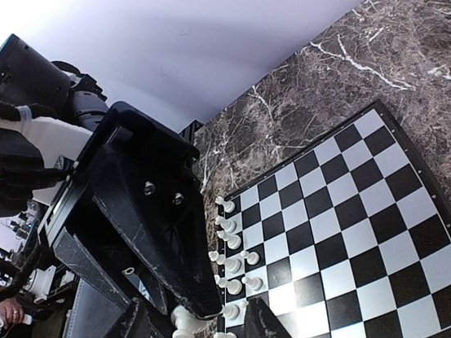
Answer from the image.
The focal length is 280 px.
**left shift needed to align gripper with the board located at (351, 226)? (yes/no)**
No

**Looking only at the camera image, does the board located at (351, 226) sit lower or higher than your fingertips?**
Higher

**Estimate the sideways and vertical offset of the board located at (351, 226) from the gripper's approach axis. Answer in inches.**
6.1 in right, 2.7 in down

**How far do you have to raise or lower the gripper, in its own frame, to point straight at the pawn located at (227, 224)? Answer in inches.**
5.6 in down

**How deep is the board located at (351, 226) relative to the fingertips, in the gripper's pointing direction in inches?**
Approximately 5.4 in

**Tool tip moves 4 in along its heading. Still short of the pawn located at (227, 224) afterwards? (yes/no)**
Yes

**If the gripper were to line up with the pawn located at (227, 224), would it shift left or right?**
Right

